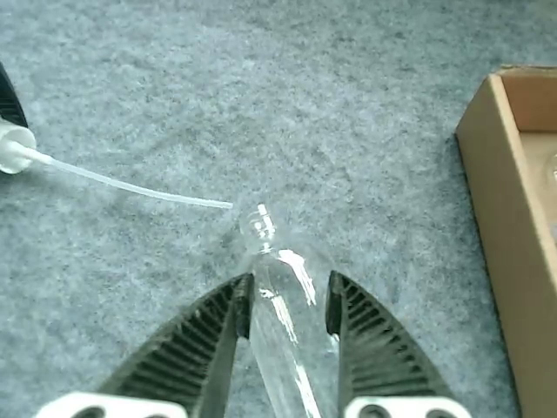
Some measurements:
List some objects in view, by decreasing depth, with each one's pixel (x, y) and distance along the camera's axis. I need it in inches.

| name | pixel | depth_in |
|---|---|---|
| spray nozzle with tube | [17, 143] | 6.9 |
| cardboard box | [506, 135] | 6.4 |

